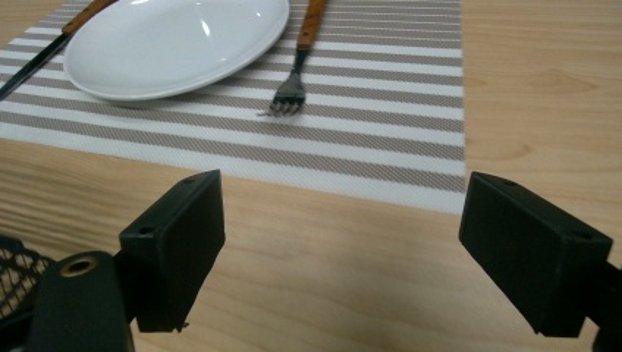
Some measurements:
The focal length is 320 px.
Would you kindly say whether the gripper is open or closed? Open
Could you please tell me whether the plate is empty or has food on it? It looks empty
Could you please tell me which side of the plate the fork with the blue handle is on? The fork's handle is brown, not blue; it's to the right of the plate
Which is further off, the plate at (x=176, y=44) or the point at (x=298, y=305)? The plate at (x=176, y=44)
